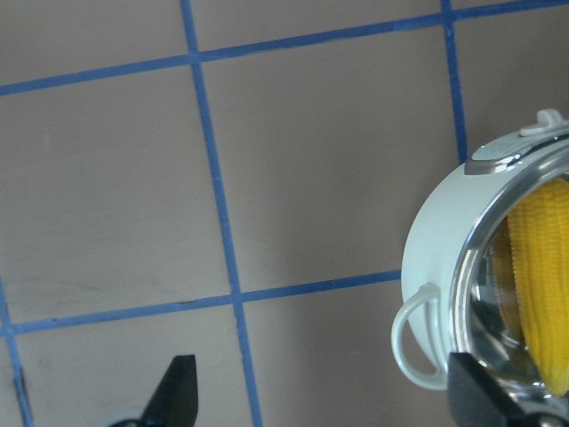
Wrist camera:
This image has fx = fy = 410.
Q1. Work out where to send the fingers, relative to themselves, to reach the corn at (538, 222). Round it.
A1. 0.17 m to the right, 0.04 m up, 0.15 m forward

